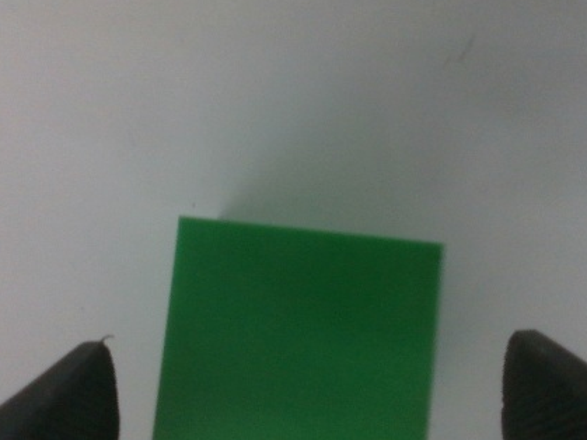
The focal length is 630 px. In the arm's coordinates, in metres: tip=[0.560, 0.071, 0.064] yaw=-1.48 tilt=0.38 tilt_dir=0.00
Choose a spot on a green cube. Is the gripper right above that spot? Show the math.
Green cube: pixel (301, 328)
Going straight down, the gripper lands at: (303, 371)
Offset right in the image ~ 0.000 m
Offset up in the image ~ 0.009 m
Image right, in the arm's axes = (cos(yaw), sin(yaw)) = (cos(-1.48), sin(-1.48)) = (0.091, -0.996)
Image up, in the arm's axes = (-sin(yaw), cos(yaw)) = (0.996, 0.091)
Move = offset right * image right + offset up * image up = 0.000 * (0.091, -0.996) + 0.009 * (0.996, 0.091) = (0.009, 0.001) m
Goal = tip + move = (0.560, 0.071) + (0.009, 0.001) = (0.569, 0.072) m
Length of the move = sqrt(0.009**2 + 0.001**2) = 0.009 m
Lined up (within 0.02 m)? 0.009 < 0.02, so yes
